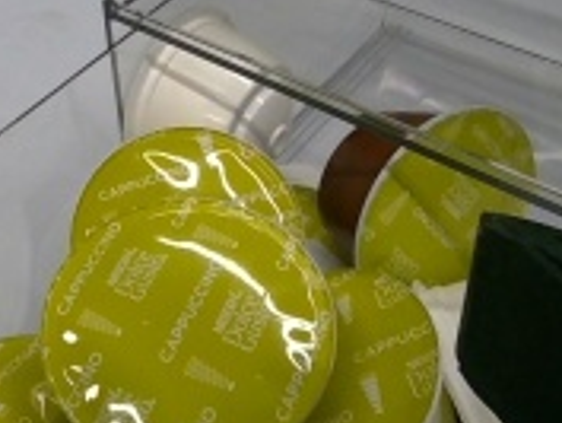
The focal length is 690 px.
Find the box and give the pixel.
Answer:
(465,147)

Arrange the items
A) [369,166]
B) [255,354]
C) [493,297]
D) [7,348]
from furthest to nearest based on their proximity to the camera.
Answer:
[369,166]
[7,348]
[255,354]
[493,297]

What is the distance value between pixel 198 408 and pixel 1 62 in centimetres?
27.3

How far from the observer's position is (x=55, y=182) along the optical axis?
170 mm

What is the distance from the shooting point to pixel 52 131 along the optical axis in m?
0.16

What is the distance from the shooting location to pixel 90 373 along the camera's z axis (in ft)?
0.38

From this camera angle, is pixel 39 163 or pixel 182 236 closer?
pixel 182 236

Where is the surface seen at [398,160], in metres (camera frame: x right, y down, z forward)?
(0.024, -0.011, 0.157)

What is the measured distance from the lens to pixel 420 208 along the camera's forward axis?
166 mm

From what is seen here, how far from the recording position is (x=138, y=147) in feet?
0.51

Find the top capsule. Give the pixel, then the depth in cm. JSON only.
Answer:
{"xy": [192, 335], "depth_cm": 12.1}

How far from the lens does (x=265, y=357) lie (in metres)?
0.12

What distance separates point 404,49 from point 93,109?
8.0 centimetres

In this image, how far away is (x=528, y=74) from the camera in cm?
16.9

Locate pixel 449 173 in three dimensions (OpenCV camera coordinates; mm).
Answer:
(37, -8, 166)

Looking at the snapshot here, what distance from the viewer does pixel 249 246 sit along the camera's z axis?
13.3 centimetres

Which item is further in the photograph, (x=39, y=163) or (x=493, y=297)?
(x=39, y=163)

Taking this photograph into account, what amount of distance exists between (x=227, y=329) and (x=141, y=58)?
0.09 metres
